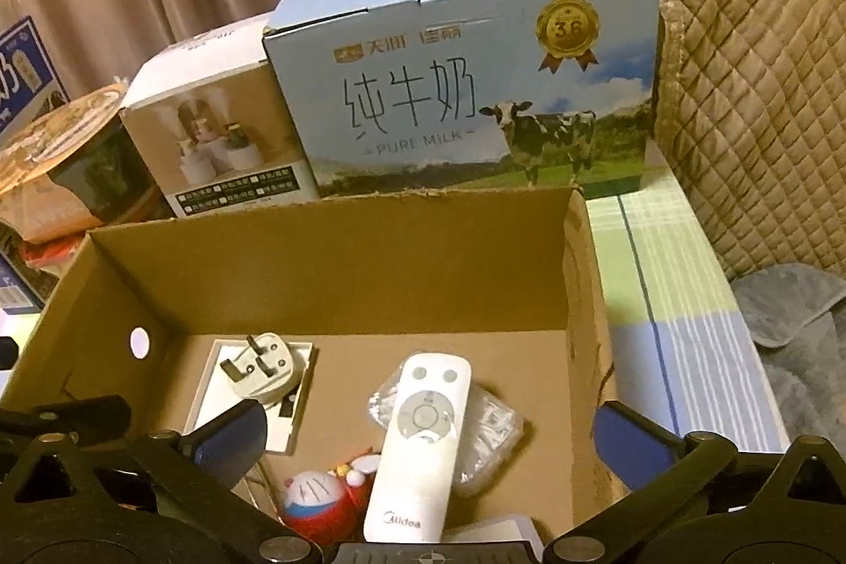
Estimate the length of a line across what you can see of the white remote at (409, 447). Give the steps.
True span: about 4.1 cm
Opposite edges: (383, 442), (457, 458)
Span in pixels = sqrt((457 - 383)^2 + (458 - 442)^2) = 76 px
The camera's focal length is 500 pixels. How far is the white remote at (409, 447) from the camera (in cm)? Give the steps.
Distance = focal length * true span / span in pixels = 500 * 4.1 / 76 = 27.0 cm
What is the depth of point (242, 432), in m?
0.11
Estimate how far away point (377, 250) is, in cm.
28.9
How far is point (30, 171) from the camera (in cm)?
29.7
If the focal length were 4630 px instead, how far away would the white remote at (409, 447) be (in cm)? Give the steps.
Distance = focal length * true span / span in pixels = 4630 * 4.1 / 76 = 249.8 cm
